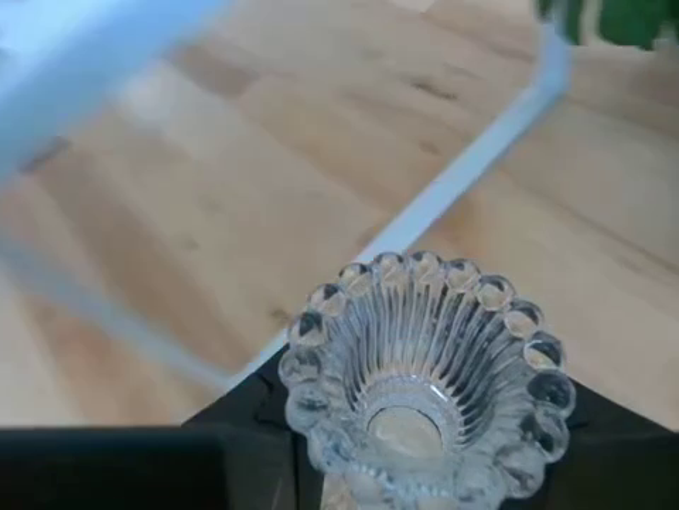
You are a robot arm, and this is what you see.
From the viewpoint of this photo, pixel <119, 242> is 280mm away.
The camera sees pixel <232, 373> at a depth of 215mm.
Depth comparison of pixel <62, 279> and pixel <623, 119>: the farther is pixel <62, 279>.
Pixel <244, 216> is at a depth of 263mm.
